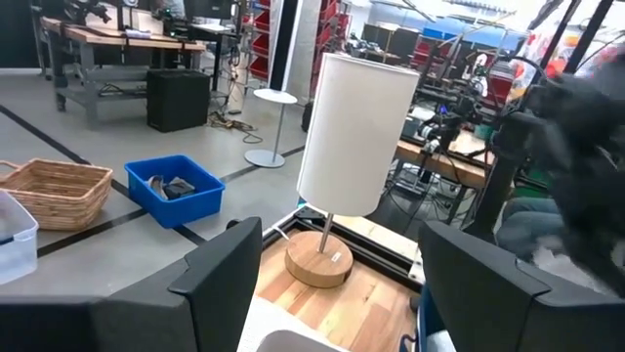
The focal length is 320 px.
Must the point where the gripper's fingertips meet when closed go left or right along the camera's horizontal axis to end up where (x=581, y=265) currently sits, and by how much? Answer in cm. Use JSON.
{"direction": "right", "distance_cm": 23.2}

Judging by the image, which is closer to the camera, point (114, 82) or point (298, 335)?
point (298, 335)

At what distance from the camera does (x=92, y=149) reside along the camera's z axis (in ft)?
8.593

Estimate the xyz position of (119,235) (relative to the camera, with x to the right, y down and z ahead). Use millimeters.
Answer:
(-1119, 323, 1802)

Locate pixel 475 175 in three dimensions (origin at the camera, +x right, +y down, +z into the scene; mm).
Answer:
(779, -16, 1530)

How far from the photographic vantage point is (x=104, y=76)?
2.997 m

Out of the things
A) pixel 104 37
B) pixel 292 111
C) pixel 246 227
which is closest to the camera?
pixel 246 227

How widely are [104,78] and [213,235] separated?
85.01 inches

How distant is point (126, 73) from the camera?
314.9 cm

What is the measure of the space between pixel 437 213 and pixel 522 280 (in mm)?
2783

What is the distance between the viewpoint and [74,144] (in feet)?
8.590

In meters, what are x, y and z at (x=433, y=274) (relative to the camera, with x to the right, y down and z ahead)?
(0.035, 0.028, 0.094)

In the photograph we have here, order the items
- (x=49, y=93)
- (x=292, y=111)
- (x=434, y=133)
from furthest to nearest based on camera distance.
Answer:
1. (x=292, y=111)
2. (x=49, y=93)
3. (x=434, y=133)

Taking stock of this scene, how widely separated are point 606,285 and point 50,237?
7.197 feet

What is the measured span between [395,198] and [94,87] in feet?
9.733

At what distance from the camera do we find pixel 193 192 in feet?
7.504

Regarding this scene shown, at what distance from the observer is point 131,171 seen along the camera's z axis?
207.3 cm

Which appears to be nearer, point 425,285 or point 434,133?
point 425,285

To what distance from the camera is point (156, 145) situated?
2950 mm

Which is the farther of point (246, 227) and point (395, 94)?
point (395, 94)

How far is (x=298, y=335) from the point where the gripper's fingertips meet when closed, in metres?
0.195

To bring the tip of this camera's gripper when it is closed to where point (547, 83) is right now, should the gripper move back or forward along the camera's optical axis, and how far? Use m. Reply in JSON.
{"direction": "forward", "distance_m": 0.222}

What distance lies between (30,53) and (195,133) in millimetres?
2315

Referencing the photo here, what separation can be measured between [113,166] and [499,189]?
2667 millimetres

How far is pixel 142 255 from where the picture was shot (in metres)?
1.695

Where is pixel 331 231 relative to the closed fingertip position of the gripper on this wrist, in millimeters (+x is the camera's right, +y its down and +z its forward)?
(31, 109, 667)

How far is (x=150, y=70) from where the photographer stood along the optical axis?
3.095 meters
